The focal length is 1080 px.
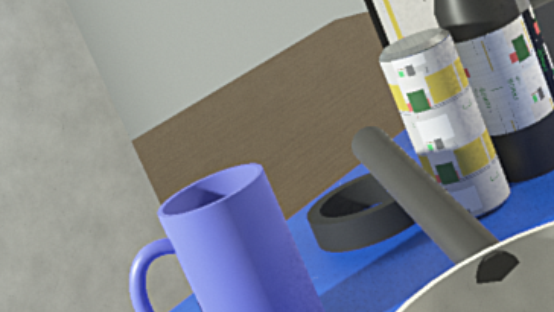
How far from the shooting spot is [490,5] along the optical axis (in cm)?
75.5

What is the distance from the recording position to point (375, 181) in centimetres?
87.5

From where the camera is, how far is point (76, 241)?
2.066 metres

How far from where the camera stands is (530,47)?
0.778 m

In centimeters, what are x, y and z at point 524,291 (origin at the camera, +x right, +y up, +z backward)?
(10.8, -5.9, -46.8)

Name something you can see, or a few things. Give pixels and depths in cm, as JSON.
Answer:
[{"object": "can", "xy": [445, 119], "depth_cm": 73.7}, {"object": "mug", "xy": [236, 274], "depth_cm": 65.3}]

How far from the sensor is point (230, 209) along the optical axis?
64.4 centimetres

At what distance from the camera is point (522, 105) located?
773 mm

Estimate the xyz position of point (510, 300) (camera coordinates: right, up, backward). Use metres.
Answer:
(0.102, -0.063, -0.468)

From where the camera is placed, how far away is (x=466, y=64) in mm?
776

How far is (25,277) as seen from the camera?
1.989 m
